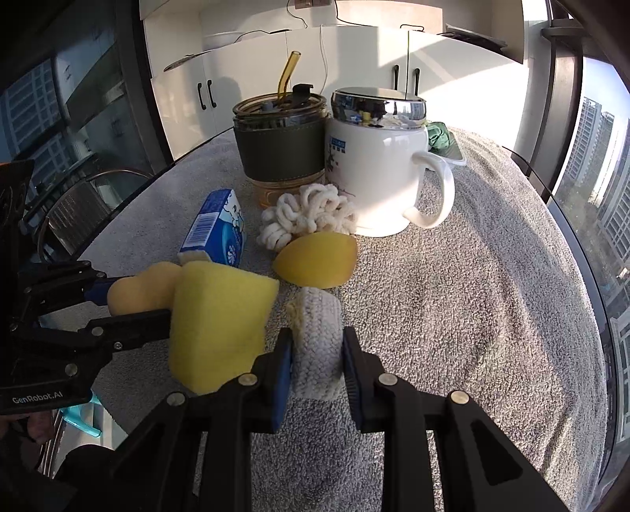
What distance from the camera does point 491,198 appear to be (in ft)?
0.828

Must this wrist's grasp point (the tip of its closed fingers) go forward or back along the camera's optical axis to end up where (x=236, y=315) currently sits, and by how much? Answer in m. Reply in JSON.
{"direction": "back", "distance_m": 0.022}

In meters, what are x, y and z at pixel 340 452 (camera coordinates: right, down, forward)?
(0.013, 0.097, 0.104)

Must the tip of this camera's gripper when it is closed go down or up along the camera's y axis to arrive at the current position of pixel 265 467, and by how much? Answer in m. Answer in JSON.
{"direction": "down", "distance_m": 0.070}

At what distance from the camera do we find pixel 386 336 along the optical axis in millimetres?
148

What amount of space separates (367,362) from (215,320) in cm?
6.9

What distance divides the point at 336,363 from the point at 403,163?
140 millimetres

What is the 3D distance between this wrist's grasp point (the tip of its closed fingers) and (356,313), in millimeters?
42

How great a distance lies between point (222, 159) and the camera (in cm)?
35.4

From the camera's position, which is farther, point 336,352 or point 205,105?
point 205,105

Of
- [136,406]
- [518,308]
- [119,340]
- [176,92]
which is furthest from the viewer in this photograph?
[176,92]

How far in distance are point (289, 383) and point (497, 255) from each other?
0.216m

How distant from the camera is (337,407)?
0.122 meters

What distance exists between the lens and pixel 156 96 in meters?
0.751

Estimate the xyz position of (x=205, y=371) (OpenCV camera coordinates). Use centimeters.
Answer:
(-5.4, 4.8, 10.1)

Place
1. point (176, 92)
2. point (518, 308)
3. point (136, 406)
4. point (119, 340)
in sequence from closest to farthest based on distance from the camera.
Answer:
point (119, 340)
point (136, 406)
point (518, 308)
point (176, 92)

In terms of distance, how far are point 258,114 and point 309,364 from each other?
7.04 inches

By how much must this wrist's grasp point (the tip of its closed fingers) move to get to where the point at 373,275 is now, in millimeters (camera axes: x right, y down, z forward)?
(43, -35, 52)

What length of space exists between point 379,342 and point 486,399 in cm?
8.6

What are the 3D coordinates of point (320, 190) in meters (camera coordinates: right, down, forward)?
(0.003, -0.057, 0.158)

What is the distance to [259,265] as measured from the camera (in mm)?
193

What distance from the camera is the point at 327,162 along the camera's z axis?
0.607ft

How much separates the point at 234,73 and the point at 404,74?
60.0 centimetres

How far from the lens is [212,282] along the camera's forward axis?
0.332ft

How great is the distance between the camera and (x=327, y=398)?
0.108 meters

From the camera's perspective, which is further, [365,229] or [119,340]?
[365,229]
